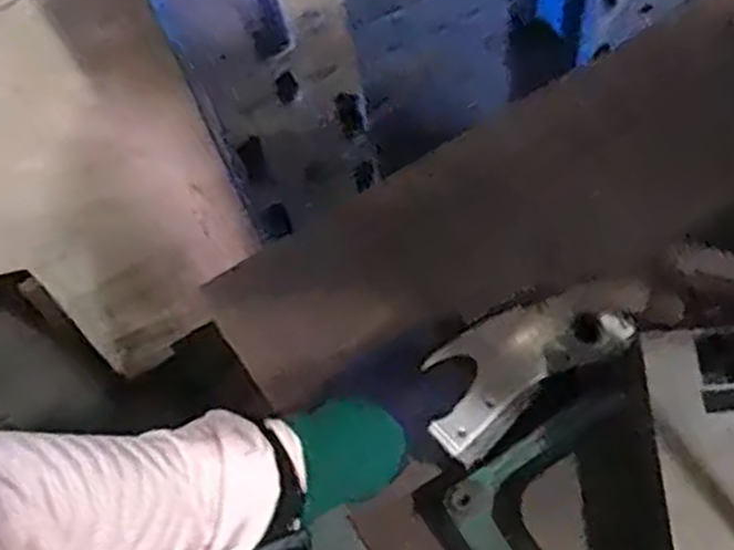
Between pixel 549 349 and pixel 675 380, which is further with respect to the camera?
pixel 549 349

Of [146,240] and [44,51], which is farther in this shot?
[146,240]

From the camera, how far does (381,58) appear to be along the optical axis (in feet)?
3.535

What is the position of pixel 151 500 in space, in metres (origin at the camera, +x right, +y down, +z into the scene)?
(-0.102, 0.111, 0.443)

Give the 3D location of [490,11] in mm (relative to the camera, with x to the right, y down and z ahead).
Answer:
(154, -314, 1079)

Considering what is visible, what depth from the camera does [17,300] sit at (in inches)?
51.84

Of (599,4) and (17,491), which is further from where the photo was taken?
(599,4)

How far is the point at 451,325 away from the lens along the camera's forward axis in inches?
24.04

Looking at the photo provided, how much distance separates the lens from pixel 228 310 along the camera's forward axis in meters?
0.768

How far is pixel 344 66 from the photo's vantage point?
0.860 m

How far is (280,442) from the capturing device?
500 millimetres

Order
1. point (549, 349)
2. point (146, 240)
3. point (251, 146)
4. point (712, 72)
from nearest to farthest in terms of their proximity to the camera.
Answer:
point (549, 349) → point (712, 72) → point (251, 146) → point (146, 240)

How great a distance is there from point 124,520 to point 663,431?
0.291m

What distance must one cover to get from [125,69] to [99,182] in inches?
5.85

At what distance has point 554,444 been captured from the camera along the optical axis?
59.9 centimetres

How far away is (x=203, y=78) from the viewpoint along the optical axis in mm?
823

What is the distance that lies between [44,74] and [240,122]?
0.696ft

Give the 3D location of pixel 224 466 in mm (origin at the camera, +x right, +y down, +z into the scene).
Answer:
(-71, 100, 467)

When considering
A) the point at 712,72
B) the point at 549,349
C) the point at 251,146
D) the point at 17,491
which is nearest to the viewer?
the point at 17,491

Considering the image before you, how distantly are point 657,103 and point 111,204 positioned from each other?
660mm

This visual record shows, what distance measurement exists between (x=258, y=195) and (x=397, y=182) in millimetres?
244

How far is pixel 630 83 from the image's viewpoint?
74.3 centimetres

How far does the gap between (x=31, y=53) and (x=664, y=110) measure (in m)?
0.595
